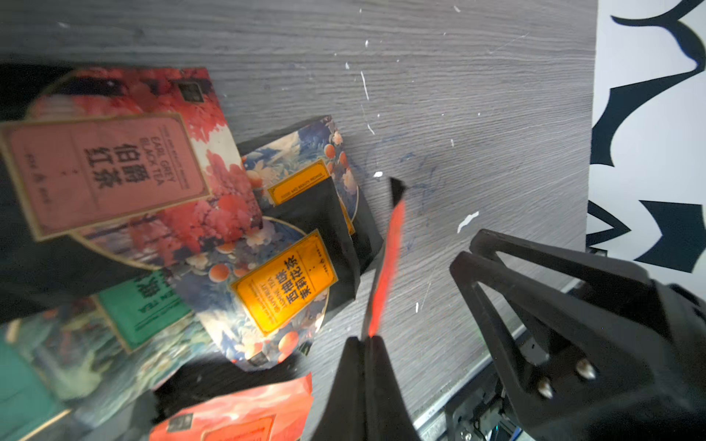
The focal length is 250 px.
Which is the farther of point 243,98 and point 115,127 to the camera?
point 243,98

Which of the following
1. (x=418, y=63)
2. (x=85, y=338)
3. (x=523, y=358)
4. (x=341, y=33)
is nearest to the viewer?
(x=85, y=338)

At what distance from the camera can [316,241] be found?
13.6 centimetres

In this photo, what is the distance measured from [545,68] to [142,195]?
37.1 cm

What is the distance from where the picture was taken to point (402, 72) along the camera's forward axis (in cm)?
17.8

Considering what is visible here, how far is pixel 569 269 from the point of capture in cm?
12.6

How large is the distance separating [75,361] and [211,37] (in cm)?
13.6

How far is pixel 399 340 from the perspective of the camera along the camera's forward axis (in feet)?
0.684

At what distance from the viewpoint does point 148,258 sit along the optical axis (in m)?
0.093

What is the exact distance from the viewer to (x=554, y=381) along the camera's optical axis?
0.100 m

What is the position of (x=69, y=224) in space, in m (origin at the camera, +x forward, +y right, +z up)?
(0.080, -0.093, -0.003)

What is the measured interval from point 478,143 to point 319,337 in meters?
0.206

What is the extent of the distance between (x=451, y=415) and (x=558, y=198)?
11.20 inches

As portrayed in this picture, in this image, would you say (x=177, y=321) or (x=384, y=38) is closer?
(x=177, y=321)

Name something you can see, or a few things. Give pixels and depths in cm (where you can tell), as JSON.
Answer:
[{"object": "orange-red foil sachet", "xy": [385, 263]}, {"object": "grey wood-grain tabletop", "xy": [477, 94], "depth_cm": 22.2}, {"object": "loose tea bags", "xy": [282, 282], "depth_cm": 12.6}]

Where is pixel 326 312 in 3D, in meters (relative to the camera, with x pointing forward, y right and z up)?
(0.146, -0.018, -0.055)

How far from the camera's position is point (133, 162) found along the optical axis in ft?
0.301

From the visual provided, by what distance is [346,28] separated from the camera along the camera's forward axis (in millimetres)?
152
